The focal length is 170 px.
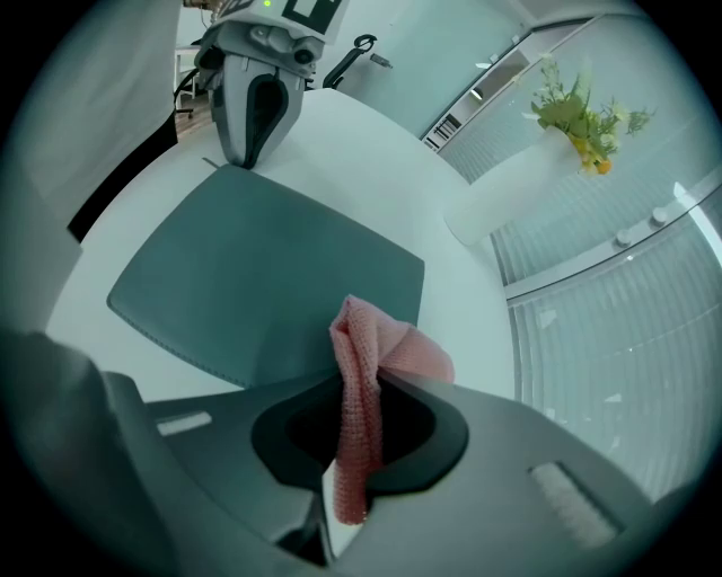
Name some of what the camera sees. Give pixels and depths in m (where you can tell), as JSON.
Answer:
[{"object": "cloth", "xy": [377, 349]}, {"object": "cover", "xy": [261, 282], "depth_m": 0.100}]

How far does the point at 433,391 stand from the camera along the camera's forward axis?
0.221 feet

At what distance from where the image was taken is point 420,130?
56.27 inches

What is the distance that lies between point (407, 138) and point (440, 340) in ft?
1.81

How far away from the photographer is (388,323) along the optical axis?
0.11 meters

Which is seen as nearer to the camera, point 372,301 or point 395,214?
point 372,301

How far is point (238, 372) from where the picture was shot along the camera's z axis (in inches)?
3.00

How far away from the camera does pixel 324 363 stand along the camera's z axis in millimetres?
101

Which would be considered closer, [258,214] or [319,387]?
[319,387]

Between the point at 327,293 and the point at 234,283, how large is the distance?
0.06 m

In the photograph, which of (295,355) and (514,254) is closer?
(295,355)

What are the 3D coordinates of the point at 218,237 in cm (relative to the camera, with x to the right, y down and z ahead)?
(-9.9, -3.1, 9.5)

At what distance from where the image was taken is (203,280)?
0.08 meters

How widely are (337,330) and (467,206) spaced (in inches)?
11.20

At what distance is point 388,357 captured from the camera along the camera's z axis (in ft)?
0.36

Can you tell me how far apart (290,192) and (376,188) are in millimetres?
123

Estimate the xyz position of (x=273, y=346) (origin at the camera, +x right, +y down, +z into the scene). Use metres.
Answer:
(-0.053, 0.038, 0.091)

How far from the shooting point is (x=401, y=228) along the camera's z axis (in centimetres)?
20.4
